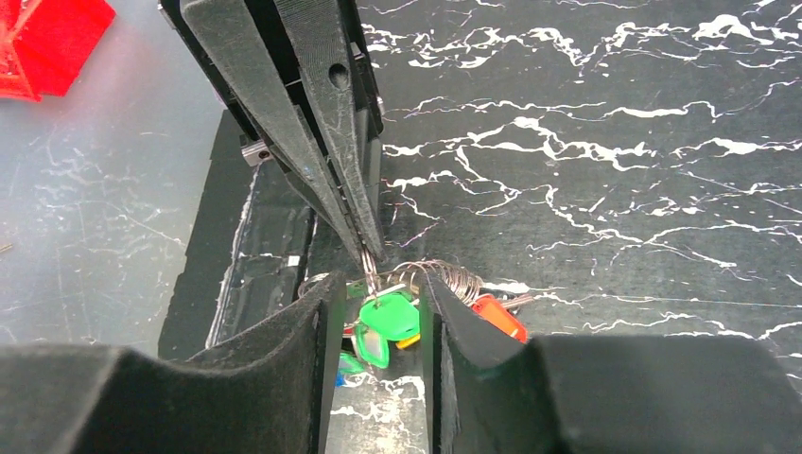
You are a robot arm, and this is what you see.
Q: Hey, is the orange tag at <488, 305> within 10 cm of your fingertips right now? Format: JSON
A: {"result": false}
